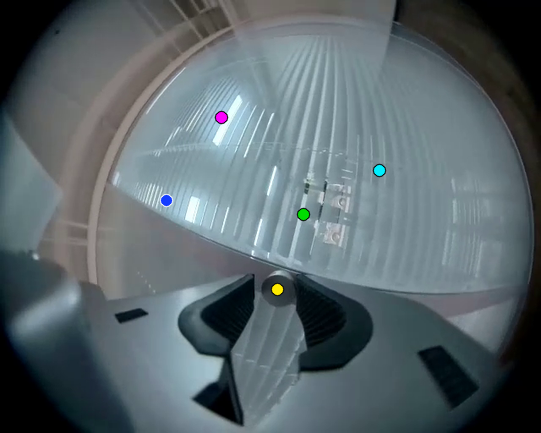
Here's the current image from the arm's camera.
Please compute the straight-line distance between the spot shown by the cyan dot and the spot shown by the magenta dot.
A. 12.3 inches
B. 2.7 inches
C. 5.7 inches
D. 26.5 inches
A.
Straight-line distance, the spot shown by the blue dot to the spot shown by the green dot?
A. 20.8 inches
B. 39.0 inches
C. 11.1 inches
C.
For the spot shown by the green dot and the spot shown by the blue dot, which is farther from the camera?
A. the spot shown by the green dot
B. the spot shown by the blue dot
B.
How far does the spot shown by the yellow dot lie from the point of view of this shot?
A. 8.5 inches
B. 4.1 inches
B.
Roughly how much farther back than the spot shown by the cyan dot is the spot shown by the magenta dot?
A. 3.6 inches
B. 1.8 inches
A.
